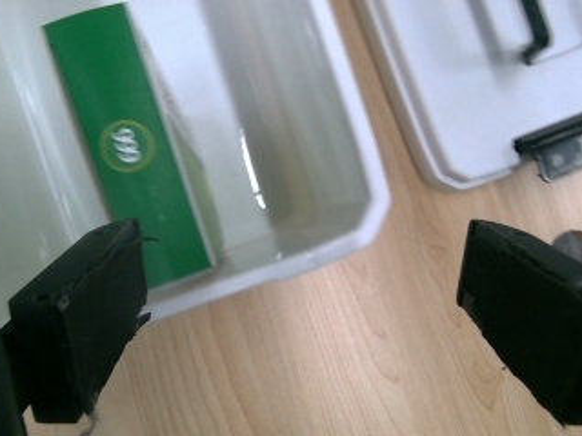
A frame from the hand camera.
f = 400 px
Of the two, pixel (x=217, y=84) and pixel (x=150, y=117), the farther is pixel (x=217, y=84).
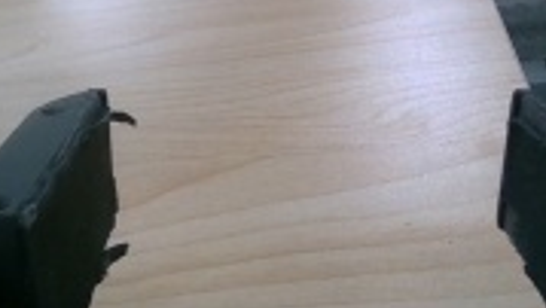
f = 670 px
Of the two, pixel (x=233, y=80) and pixel (x=202, y=239), the farther is pixel (x=233, y=80).
